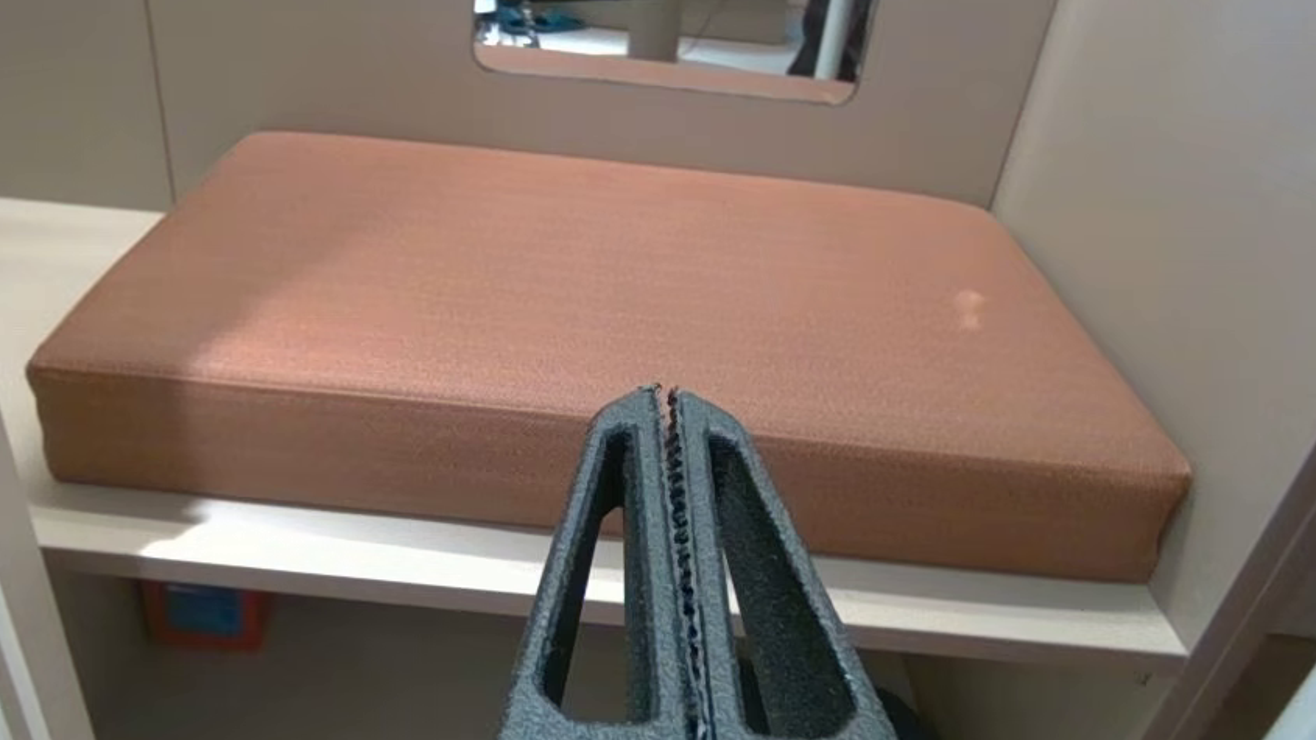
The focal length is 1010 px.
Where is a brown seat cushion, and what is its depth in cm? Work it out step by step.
Pixel: (355, 341)
Edges: (85, 297), (1136, 397)
Size in pixels = √((1136 - 85)² + (397 - 297)²) = 1056 px
Real size ≈ 67.2 cm
Depth = focal length × real size / size in pixels = 1010 × 67.2 / 1056 = 64.3 cm
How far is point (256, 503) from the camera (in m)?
0.616
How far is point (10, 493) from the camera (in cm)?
48.3
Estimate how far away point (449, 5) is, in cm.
86.7
